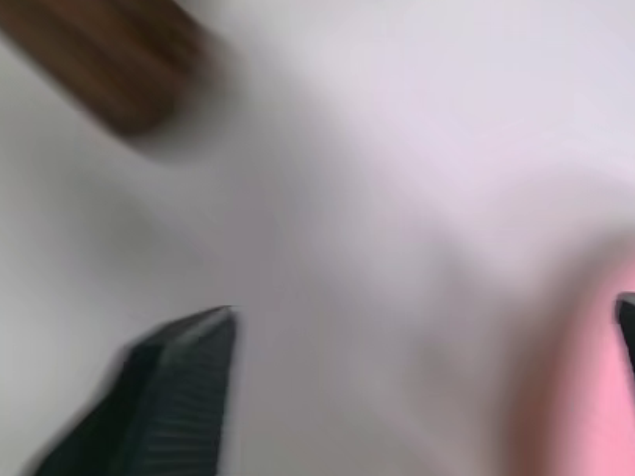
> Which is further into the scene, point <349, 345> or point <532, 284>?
point <532, 284>
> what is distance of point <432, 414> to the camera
14.3 centimeters
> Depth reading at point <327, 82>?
16.9 centimeters
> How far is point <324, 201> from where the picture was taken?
15.6 centimeters
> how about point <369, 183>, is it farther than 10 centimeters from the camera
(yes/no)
yes
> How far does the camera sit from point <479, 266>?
17.1 centimeters
